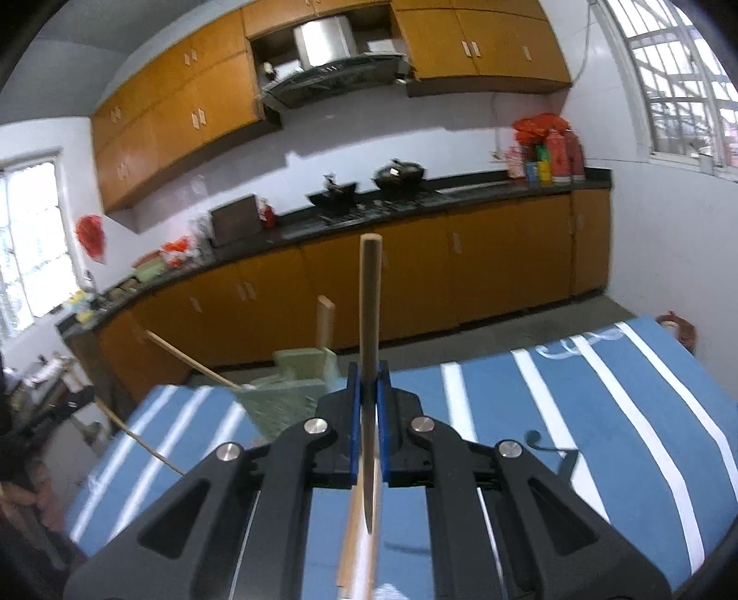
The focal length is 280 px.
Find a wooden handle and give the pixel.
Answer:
(324, 323)

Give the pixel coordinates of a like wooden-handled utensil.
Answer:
(370,300)

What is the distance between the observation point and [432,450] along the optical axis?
6.7cm

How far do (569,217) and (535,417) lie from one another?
4.901 ft

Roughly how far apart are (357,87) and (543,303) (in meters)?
1.829

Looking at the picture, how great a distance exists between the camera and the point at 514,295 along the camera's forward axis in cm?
150.3

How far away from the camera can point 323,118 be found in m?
1.626

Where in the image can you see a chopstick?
[194,363]

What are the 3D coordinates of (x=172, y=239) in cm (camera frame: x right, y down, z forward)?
(-166.8, -53.1, 196.7)

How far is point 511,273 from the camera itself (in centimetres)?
144.7

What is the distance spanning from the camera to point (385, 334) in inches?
64.06

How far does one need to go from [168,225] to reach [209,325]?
1.101 meters

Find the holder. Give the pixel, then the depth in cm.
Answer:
(295,388), 28.9 cm

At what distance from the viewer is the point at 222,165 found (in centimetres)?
174.5

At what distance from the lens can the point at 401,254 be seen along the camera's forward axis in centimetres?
142.7

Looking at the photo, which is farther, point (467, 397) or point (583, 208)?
point (583, 208)

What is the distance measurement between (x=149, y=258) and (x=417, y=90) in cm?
231.9

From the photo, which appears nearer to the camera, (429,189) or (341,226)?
(341,226)

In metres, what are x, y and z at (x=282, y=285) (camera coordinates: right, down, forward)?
(-0.467, -0.085, 1.504)

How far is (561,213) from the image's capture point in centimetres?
128.2

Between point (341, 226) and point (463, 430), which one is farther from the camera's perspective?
point (341, 226)
